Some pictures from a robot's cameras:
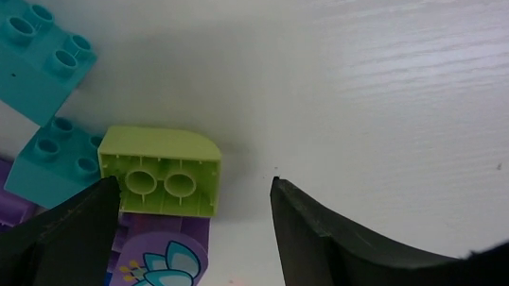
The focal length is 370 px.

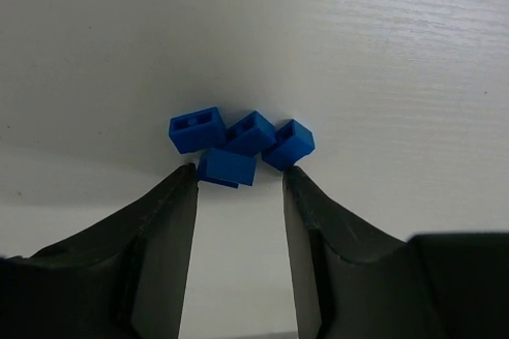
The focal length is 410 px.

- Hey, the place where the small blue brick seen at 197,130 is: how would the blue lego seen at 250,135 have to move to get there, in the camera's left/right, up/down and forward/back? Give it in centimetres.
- 1.6 cm left, 0.2 cm up and 0.3 cm back
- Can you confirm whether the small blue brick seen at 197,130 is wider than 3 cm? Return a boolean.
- False
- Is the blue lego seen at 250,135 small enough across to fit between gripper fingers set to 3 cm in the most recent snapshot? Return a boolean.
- True
